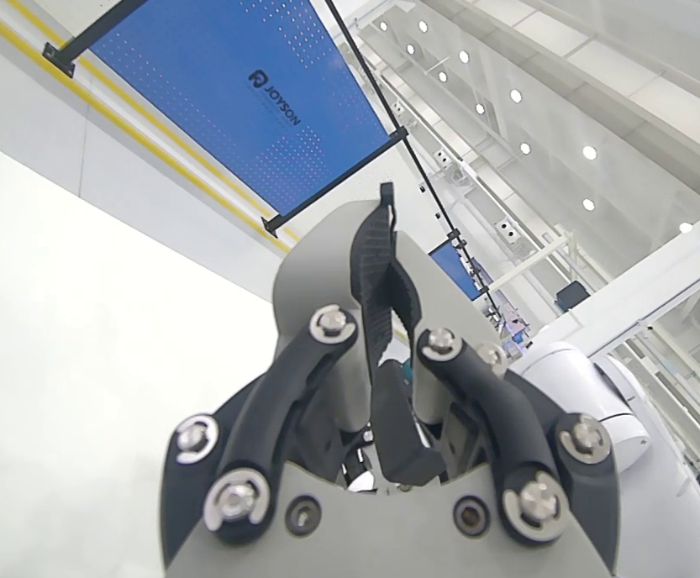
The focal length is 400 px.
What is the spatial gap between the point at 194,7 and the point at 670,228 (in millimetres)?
4971

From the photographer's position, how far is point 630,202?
436.1 cm

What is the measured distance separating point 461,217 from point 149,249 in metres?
5.74

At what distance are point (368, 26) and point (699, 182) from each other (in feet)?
17.70

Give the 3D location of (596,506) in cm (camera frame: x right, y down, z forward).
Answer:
(3.8, 3.4, 6.2)

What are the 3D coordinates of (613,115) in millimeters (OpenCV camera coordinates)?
(2785, -1814, 3773)

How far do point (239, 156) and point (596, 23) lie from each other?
3833 mm

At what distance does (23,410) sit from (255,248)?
2.30 meters

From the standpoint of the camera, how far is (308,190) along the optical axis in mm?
2695

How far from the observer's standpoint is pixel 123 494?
292 mm

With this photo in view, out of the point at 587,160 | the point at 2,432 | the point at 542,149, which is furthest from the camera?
the point at 542,149

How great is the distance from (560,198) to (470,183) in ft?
4.28

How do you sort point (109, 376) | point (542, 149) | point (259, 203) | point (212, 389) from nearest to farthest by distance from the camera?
point (109, 376) < point (212, 389) < point (259, 203) < point (542, 149)

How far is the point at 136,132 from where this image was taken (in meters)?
1.87

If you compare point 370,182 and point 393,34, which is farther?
point 393,34

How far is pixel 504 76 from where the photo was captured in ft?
16.36

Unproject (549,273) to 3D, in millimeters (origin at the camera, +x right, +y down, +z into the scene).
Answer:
(2838, -206, 5516)

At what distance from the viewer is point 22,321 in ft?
0.95

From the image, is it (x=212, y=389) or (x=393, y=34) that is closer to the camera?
(x=212, y=389)

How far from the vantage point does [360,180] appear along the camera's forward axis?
9.238 feet

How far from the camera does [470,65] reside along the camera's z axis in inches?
214.90

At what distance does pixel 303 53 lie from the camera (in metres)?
1.90

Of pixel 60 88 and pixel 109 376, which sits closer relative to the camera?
pixel 109 376
